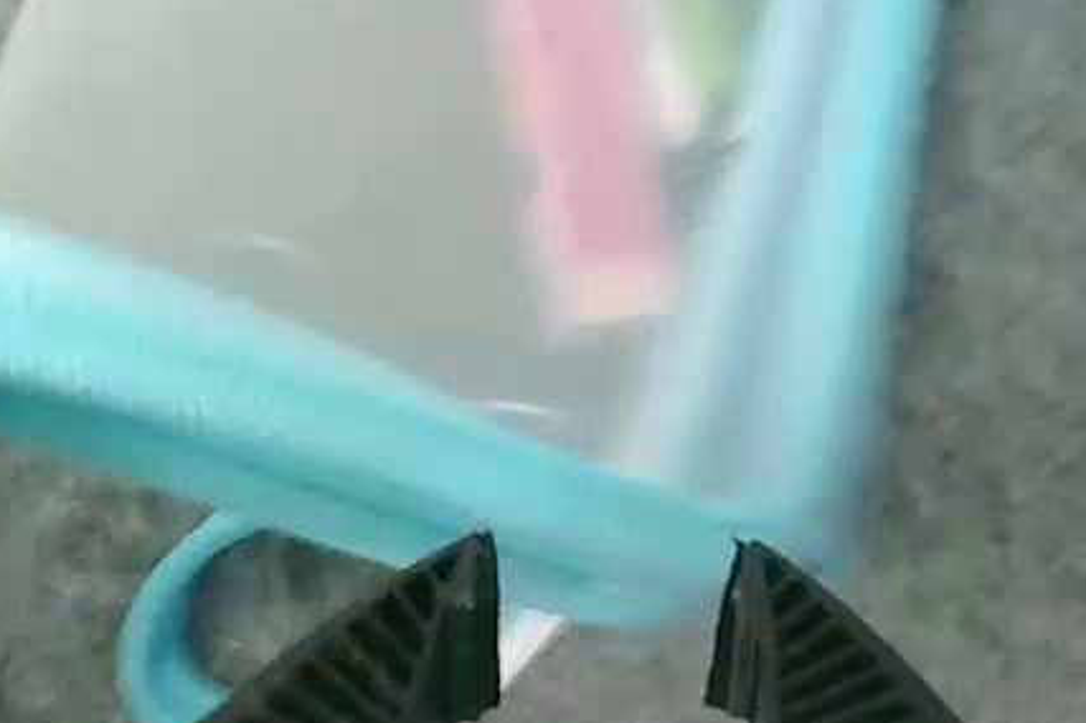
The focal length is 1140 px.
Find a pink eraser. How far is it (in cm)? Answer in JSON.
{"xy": [569, 64], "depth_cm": 22.8}
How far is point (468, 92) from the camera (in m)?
0.226
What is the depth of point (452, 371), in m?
0.225
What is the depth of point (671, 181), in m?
0.230
